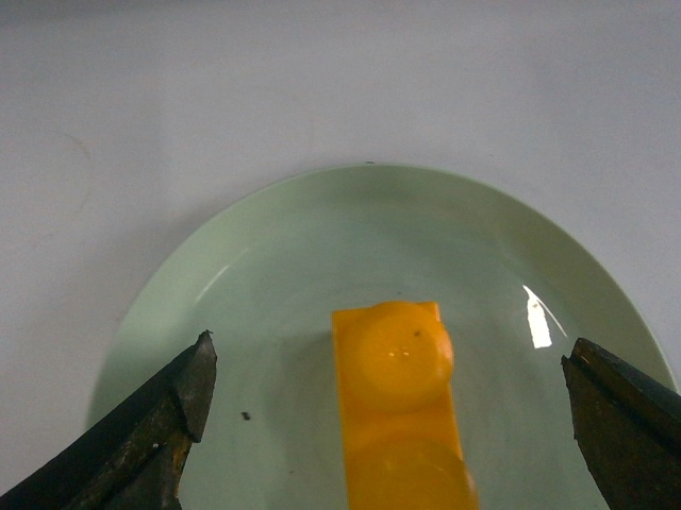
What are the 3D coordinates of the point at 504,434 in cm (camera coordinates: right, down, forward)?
(5.1, 5.6, 14.0)

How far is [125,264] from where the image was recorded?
6.58 inches

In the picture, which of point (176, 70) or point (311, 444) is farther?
point (176, 70)

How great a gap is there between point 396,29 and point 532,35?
0.222 ft

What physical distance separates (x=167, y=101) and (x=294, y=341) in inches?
5.09

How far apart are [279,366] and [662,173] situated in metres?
0.179

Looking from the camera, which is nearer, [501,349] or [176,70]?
[501,349]

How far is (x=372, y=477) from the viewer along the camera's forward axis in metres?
0.096

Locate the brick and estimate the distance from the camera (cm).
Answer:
[399, 415], 10.0 cm

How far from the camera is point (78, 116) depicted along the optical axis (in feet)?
0.638

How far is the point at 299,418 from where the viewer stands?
0.142 m

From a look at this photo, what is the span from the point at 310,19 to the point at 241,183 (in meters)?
0.099

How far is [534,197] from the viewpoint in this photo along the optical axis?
7.02 inches

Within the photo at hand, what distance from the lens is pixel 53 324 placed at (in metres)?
0.159

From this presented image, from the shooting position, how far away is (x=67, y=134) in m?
0.191

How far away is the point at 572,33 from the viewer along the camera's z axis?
0.213 m

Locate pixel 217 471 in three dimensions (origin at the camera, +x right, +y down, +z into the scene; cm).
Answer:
(-4.2, 6.6, 13.7)

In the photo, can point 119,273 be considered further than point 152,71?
No
